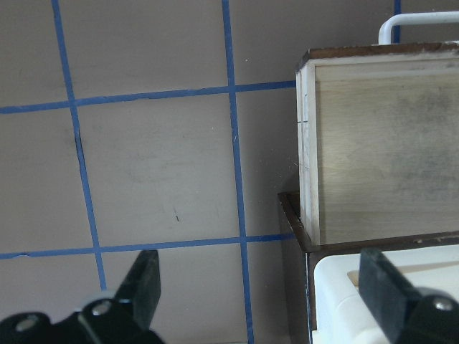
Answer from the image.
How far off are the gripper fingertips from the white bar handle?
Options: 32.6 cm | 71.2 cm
32.6 cm
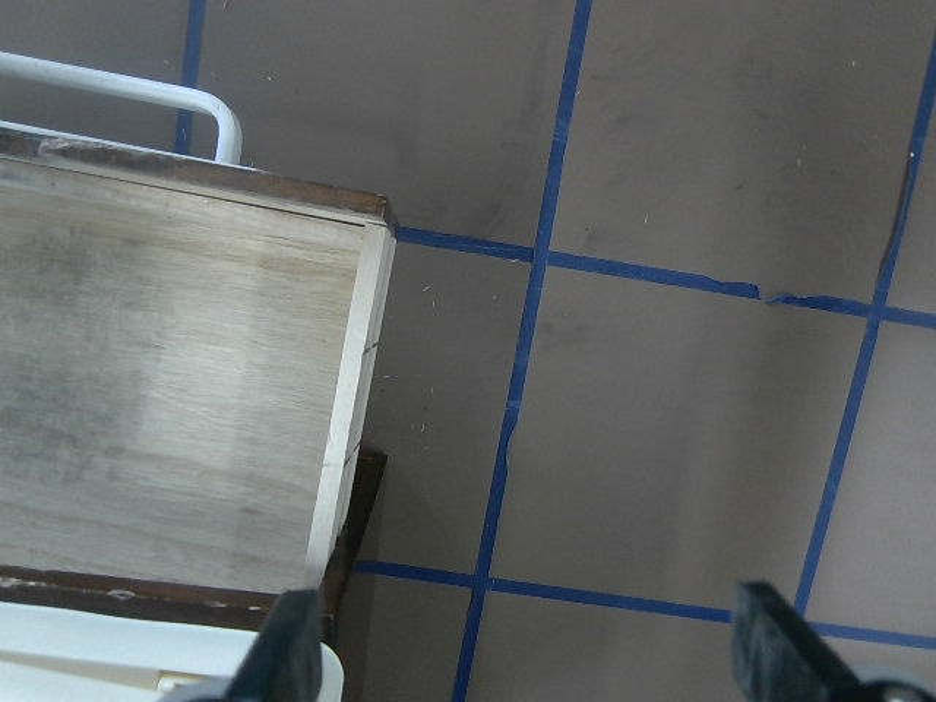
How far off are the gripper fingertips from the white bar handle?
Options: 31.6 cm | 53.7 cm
31.6 cm
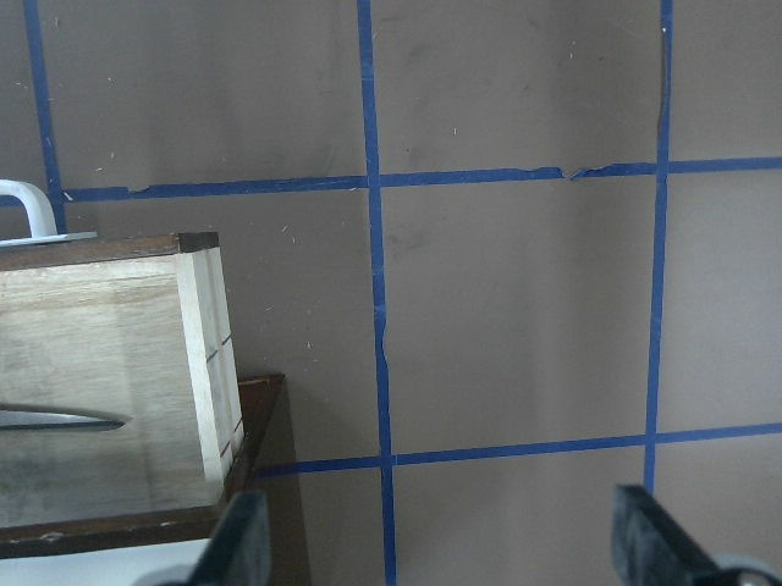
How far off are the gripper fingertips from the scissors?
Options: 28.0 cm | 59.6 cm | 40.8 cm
28.0 cm
